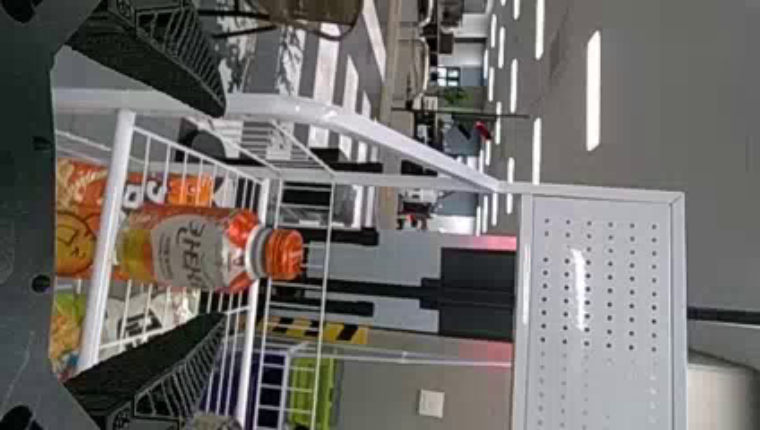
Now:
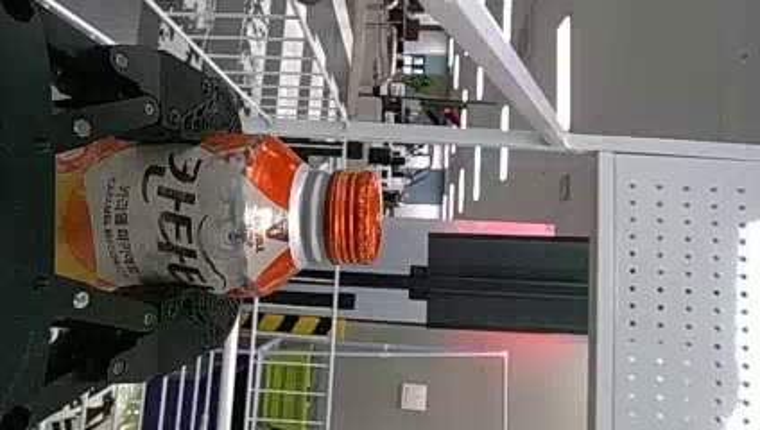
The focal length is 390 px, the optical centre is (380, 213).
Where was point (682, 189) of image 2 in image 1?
[585, 223]
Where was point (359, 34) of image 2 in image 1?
[392, 50]
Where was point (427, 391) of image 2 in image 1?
[444, 399]
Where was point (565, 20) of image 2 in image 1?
[595, 35]
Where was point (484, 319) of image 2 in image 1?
[491, 329]
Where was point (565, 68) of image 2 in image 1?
[595, 83]
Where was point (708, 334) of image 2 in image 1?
[603, 336]
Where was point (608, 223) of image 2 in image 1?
[527, 249]
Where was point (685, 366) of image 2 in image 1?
[584, 360]
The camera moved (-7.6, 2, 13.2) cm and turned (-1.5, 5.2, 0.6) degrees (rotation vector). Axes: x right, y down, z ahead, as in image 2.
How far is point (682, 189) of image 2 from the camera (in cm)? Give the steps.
Same point in image 1: (585, 223)
Lens distortion: small
Without the rotation = (585, 223) rotated by (1.5, -5.2, -0.6) degrees = (542, 211)
Disparity in x = 542 - 682 = -140 px
Pixels from centre = 542 - 380 = 162 px
Depth = (focal length × move right - pixels from centre × move ahead) / disparity = (390 × (-7.6) - 162 × 13.2) / (-140) = (-2964 - 2138.4) / (-140) = -5102.4 / (-140) = 36.4 cm
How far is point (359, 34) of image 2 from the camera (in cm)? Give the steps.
Same point in image 1: (392, 50)
Lens distortion: small
Without the rotation = (392, 50) rotated by (1.5, -5.2, -0.6) degrees = (355, 38)
Disparity in x = 355 - 359 = -4 px, too small to triangulate
Depth ≈ 648.5 cm
